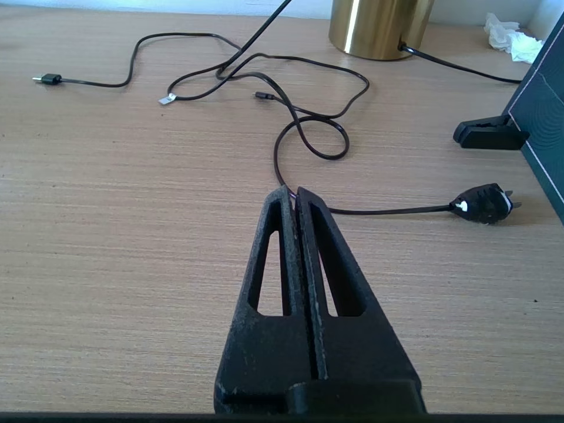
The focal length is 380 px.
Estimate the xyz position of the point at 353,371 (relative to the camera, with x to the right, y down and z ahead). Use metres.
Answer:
(0.013, 0.029, 0.071)

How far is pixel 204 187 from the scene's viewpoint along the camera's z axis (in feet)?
1.054

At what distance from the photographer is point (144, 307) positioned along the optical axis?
247 mm

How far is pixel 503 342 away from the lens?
0.250m

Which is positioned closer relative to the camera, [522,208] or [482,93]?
[522,208]

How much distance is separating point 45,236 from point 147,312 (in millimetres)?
108

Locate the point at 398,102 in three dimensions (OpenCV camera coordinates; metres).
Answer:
(0.124, -0.118, 0.420)

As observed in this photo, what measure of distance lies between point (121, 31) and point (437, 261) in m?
0.474

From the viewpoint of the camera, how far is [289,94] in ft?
1.370

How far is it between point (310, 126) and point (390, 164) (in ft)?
0.288

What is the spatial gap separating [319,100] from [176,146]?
0.163 meters

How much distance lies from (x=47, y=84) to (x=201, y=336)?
345mm

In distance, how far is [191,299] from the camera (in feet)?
0.831

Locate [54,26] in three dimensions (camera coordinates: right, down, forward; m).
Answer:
(-0.307, -0.249, 0.492)

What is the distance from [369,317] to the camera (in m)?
0.081

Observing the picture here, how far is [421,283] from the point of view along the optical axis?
0.274 metres

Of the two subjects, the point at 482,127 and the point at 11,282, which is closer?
the point at 11,282

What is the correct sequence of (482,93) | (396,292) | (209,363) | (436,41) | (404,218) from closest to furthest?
(209,363) → (396,292) → (404,218) → (482,93) → (436,41)

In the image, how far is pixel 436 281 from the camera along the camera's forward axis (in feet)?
0.907

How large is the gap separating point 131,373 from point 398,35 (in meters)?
0.448

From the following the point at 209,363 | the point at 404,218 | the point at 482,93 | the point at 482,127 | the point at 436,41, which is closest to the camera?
the point at 209,363

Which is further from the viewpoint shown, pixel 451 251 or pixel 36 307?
pixel 451 251

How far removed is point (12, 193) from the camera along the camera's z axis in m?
0.302
